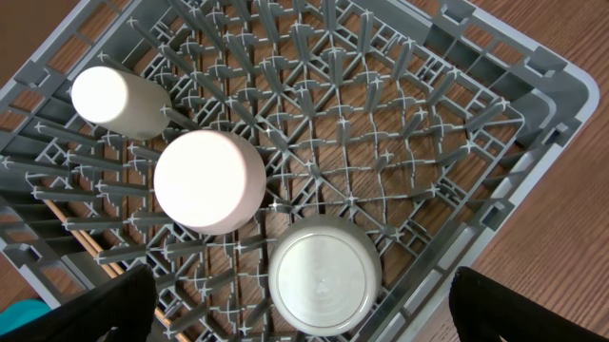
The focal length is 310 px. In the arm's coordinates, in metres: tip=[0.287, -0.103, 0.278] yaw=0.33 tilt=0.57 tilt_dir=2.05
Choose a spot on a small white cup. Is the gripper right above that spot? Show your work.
Small white cup: pixel (119, 100)
Where the gripper would land: (322, 235)
Gap right in the image ≈ -0.199 m
Gap up in the image ≈ 0.131 m
Image right, in the arm's axes = (cos(yaw), sin(yaw)) = (cos(0.33), sin(0.33)) = (0.946, 0.324)
Image up, in the arm's axes = (-sin(yaw), cos(yaw)) = (-0.324, 0.946)
Move = gap right · image right + gap up · image up = -0.199 · (0.946, 0.324) + 0.131 · (-0.324, 0.946) = (-0.231, 0.059) m
Goal = tip + move = (0.287, -0.103) + (-0.231, 0.059) = (0.056, -0.044) m
Length of the move = √((-0.231)² + 0.059²) = 0.238 m
Lined up (within 0.02 m)? 0.238 ≥ 0.02, so no
